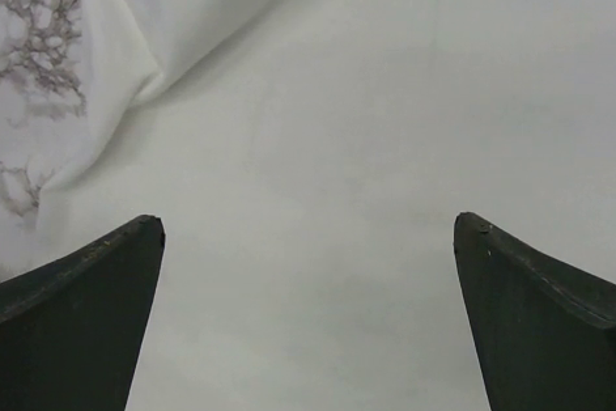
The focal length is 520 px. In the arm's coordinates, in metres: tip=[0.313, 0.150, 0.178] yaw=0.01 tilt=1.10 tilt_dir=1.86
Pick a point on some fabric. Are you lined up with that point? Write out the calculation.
Fabric: pixel (429, 55)
Where the gripper would land if lowered straight down: (450, 234)
Gap right in the picture ≈ -0.006 m
Gap up in the picture ≈ 0.105 m
Picture right, in the arm's axes = (cos(yaw), sin(yaw)) = (cos(0.01), sin(0.01)) = (1.000, 0.010)
Picture up, in the arm's axes = (-sin(yaw), cos(yaw)) = (-0.010, 1.000)
Move = gap right · picture right + gap up · picture up = -0.006 · (1.000, 0.010) + 0.105 · (-0.010, 1.000) = (-0.007, 0.105) m
Target = tip + move = (0.313, 0.150) + (-0.007, 0.105) = (0.306, 0.255) m
Length of the move = √((-0.007)² + 0.105²) = 0.105 m
Lined up (within 0.02 m)? 0.105 ≥ 0.02, so no
